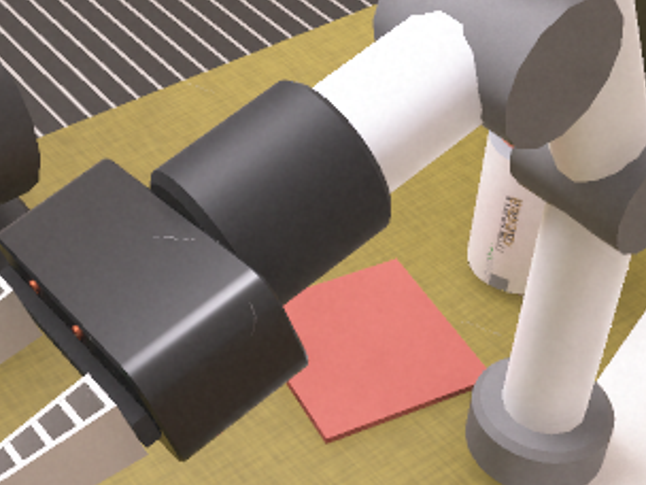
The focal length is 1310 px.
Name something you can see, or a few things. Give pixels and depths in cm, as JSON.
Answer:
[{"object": "tile", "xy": [375, 352], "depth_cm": 76.3}]

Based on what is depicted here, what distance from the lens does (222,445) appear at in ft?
2.33

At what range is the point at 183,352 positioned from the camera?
1.164 feet

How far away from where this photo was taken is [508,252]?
2.577ft

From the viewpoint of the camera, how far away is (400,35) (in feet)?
1.40

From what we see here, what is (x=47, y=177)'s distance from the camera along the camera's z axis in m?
0.87

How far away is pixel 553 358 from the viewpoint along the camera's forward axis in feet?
2.13

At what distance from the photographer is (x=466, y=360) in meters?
0.76
